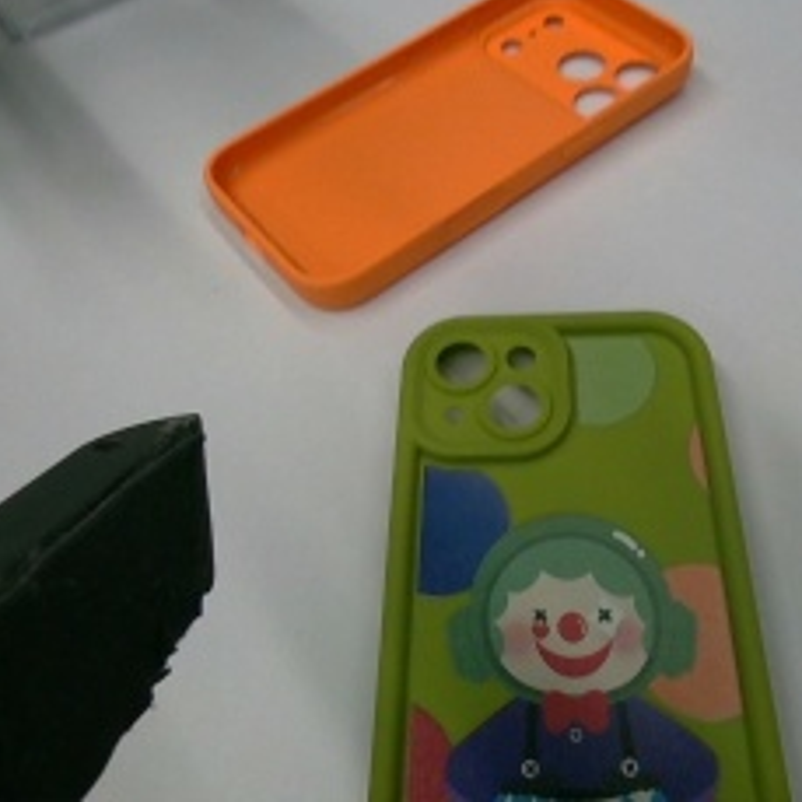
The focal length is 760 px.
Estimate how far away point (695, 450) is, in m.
0.17
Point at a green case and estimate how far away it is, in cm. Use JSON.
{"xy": [572, 667], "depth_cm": 14.8}
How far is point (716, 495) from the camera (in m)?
0.17
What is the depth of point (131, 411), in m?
0.20
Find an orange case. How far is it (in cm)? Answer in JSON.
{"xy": [358, 183], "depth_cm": 23.6}
